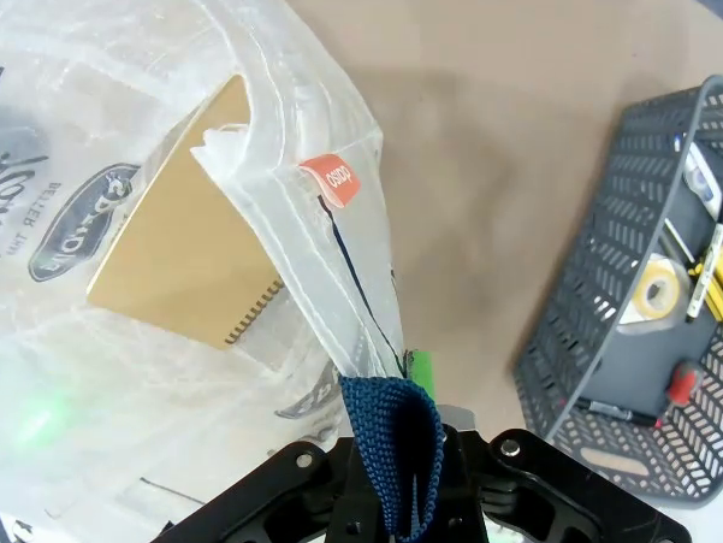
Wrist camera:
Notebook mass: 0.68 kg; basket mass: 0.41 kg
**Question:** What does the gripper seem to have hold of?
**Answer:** A dark blue woven strap

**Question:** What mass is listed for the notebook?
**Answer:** 0.68 kg

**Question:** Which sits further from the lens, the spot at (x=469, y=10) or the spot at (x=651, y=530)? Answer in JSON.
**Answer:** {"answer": "spot at (x=469, y=10)"}

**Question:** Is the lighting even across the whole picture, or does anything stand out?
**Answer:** The scene is brightly lit, with a greenish glow standing out at the lower left.

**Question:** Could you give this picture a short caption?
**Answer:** A robot gripper at work on a tabletop with a spiral notebook, a clear plastic bag and a basket of stationery.

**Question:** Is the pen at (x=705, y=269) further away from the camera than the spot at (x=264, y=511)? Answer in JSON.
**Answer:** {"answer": true}

